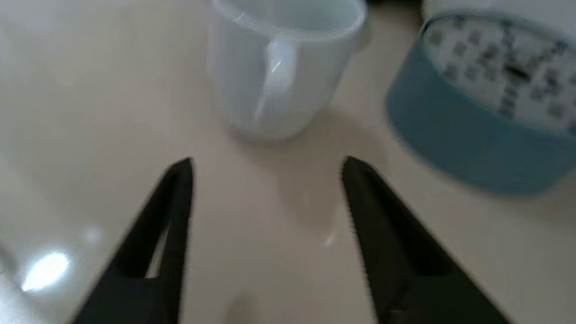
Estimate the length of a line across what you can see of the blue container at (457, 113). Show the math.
True size ≈ 11.2 cm
Edges: (399, 72), (555, 182)
Size in pixels = √((555 - 399)² + (182 - 72)²) = 191 px
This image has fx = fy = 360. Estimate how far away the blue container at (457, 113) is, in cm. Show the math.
Distance from the camera = focal length · true size / size in pixels = 360 · 11.2 / 191 = 21.1 cm
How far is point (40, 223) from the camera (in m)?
0.179
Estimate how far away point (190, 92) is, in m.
0.254
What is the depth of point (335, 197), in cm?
20.8
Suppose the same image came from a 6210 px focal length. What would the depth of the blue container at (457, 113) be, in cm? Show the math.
Distance from the camera = focal length · true size / size in pixels = 6210 · 11.2 / 191 = 364.1 cm
